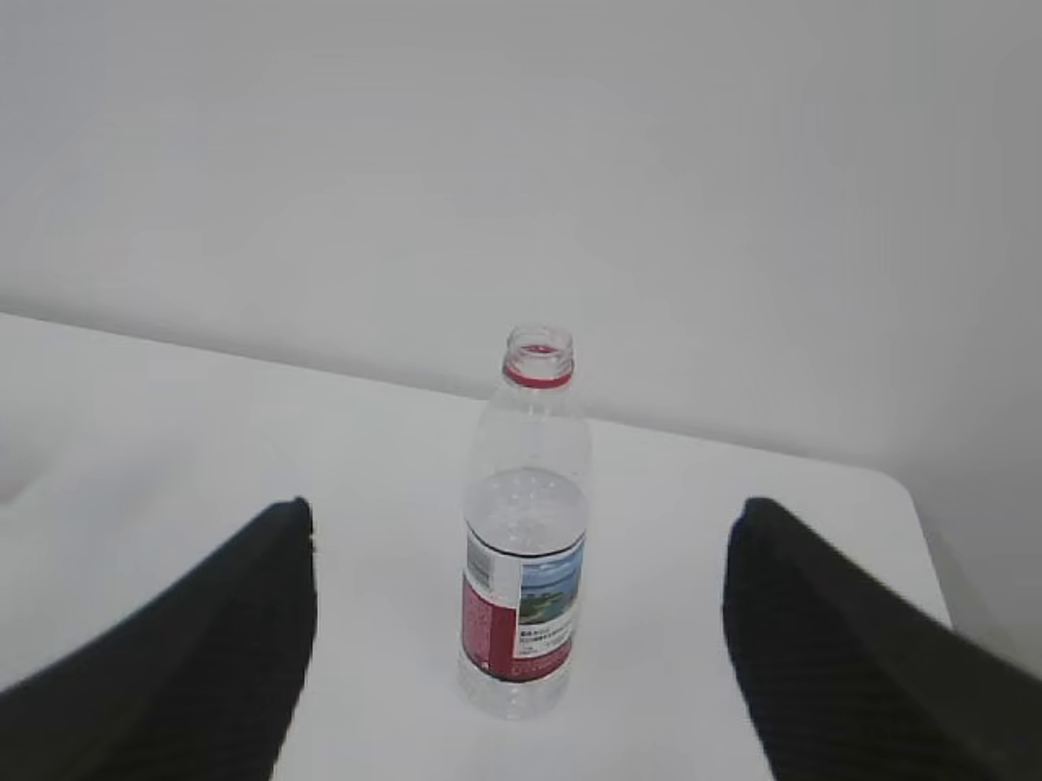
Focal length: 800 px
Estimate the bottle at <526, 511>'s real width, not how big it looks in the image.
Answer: That'd be about 2.3 in.
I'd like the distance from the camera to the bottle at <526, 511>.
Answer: 14.5 in.
